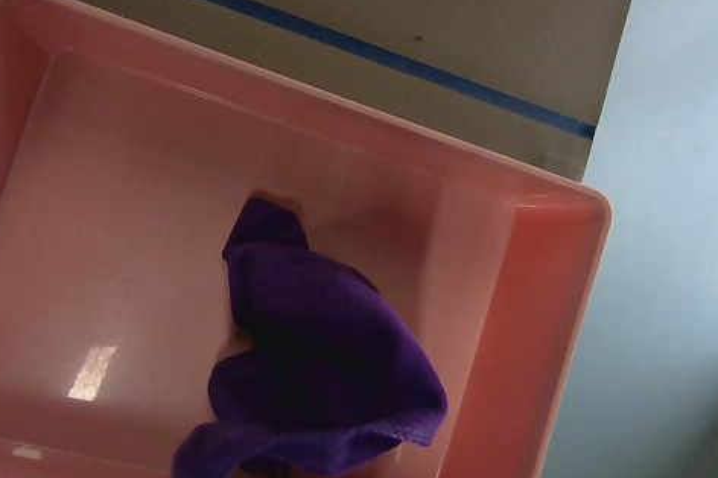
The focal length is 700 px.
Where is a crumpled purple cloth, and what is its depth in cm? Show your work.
Location: (321, 381)
Edge pixels: (227, 357), (446, 409)
Apparent size = √((446 − 227)² + (409 − 357)²) = 225 px
Physical size ≈ 14.2 cm
Distance = focal length × physical size / apparent size = 700 × 14.2 / 225 = 44.2 cm
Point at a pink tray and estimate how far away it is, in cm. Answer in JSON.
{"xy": [552, 280], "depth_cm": 41.8}
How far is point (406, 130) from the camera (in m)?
0.357
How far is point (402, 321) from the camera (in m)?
0.444
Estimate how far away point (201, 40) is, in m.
0.424
